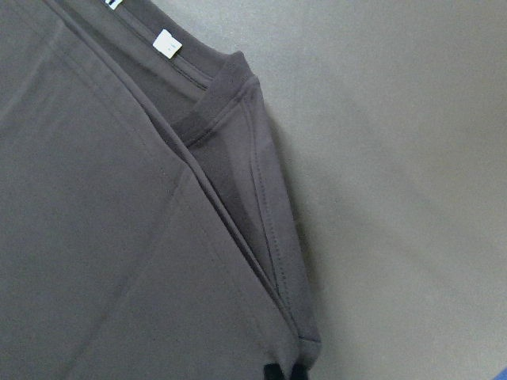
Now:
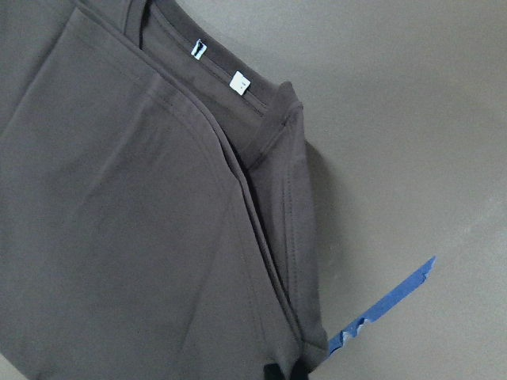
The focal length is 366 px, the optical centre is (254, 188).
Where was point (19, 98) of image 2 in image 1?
out of view
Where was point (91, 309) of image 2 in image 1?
out of view
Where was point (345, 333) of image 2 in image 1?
out of view
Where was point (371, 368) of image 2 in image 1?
out of view
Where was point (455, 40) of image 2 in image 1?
out of view
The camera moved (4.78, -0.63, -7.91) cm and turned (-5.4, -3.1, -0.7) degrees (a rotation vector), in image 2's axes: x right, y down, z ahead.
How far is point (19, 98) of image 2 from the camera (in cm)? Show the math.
Match in image 1: out of view, so can't triangulate
Estimated depth ≈ 33.7 cm
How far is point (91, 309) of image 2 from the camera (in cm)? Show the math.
Match in image 1: out of view, so can't triangulate
Estimated depth ≈ 33.9 cm
